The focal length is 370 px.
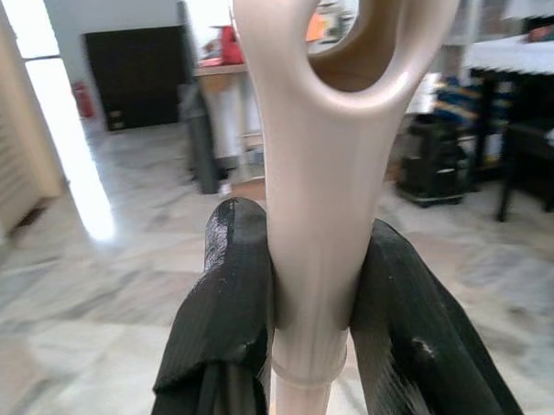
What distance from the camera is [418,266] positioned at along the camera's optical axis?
0.235 feet

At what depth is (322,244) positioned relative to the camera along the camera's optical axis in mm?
67

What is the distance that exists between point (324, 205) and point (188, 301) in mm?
29

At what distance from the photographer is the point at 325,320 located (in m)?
0.08

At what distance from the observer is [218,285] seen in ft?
0.21

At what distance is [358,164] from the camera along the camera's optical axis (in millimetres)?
60

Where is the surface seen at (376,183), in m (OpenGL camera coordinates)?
(0.018, 0.004, -0.066)

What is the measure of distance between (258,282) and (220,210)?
3.3 cm

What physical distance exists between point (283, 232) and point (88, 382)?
115.1 cm

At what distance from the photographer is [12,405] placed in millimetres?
962

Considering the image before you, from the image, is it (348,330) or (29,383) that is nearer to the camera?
(348,330)

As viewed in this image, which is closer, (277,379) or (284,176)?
(284,176)

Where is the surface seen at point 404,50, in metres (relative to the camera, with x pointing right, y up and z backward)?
(0.021, 0.026, -0.061)

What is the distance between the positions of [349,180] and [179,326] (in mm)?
37

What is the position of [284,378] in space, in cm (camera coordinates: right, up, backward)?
(0.2, -4.7, -10.2)

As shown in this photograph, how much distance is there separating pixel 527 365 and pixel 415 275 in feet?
3.68

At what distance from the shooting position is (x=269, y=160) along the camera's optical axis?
0.211 ft

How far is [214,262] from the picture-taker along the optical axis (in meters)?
0.07

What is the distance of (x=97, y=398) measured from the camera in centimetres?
95.5

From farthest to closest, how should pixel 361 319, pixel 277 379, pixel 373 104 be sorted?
pixel 277 379 → pixel 361 319 → pixel 373 104

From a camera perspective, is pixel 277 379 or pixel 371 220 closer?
pixel 371 220

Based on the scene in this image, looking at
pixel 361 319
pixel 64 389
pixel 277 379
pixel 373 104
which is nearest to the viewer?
pixel 373 104

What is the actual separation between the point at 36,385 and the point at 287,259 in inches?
48.22
